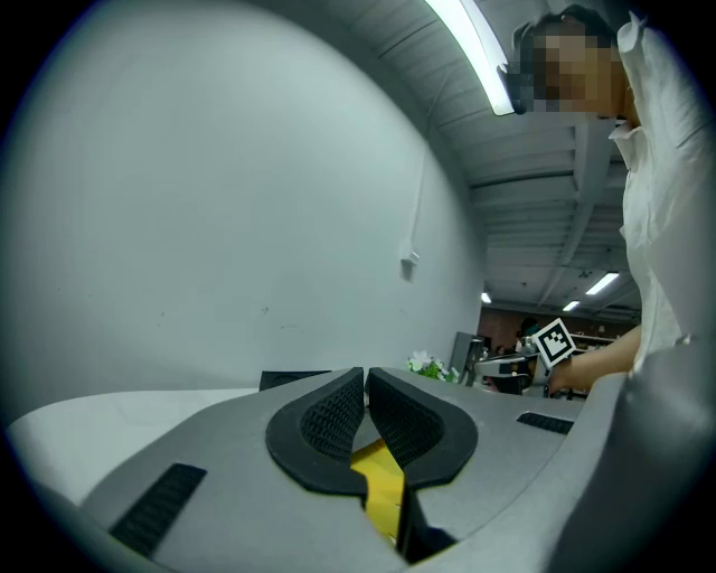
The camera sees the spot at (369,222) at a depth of 61.8 centimetres.
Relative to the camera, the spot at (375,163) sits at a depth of 61.5 centimetres.
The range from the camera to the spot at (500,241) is 221.7 centimetres.
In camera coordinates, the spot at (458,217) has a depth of 124.5 centimetres.
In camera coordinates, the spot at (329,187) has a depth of 49.5 centimetres.
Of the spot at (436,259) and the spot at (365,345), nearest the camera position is the spot at (365,345).
